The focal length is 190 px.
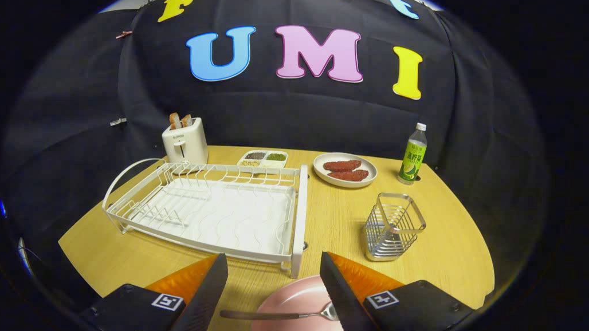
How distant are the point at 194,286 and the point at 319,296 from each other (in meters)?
0.208

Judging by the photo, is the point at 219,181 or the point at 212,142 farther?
the point at 212,142

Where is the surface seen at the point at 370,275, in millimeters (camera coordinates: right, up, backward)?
(51, -78, -93)

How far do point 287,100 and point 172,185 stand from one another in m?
0.552

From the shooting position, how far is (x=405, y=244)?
246 mm

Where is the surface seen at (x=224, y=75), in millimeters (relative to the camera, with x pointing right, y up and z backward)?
(-273, 437, -656)

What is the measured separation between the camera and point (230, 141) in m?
0.808

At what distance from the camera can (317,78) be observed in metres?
0.667

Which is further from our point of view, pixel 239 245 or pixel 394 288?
pixel 239 245

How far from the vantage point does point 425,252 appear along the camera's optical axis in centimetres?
27.8

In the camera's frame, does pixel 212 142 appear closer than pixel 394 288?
No

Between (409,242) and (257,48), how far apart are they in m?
0.833

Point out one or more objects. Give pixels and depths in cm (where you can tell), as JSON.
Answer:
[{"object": "white dish rack", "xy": [215, 211], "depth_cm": 38.2}, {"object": "round wooden table", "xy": [408, 253], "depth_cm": 28.2}, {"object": "wire basket", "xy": [393, 226]}, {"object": "spoon", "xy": [278, 314], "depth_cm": 16.9}]

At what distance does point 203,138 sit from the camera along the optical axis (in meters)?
0.594

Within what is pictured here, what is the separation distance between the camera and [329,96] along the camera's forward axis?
27.71 inches

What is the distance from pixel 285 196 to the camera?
440 mm

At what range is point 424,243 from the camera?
304 millimetres

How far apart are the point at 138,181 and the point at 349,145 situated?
0.856 metres
